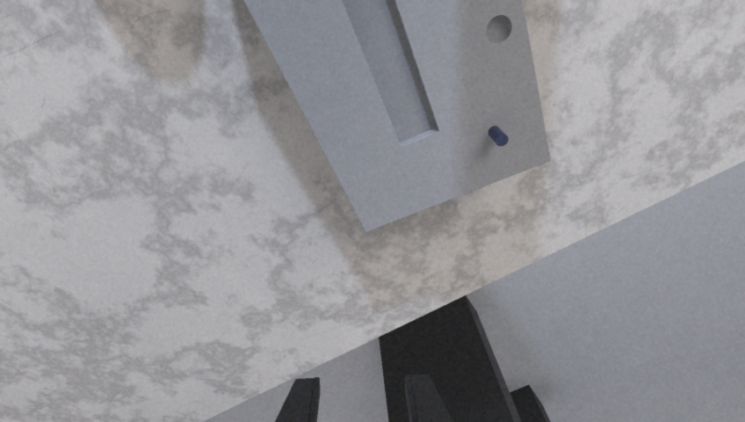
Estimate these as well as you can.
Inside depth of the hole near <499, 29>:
0.4 centimetres
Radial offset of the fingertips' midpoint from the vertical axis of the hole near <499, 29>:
12.6 centimetres
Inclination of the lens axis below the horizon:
57°
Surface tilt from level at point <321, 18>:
0°
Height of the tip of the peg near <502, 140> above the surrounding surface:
1.2 centimetres
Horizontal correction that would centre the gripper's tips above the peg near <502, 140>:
9.4 centimetres
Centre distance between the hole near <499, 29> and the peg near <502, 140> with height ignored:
4.8 centimetres
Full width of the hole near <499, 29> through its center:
1.2 centimetres
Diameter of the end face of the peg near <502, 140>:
0.6 centimetres
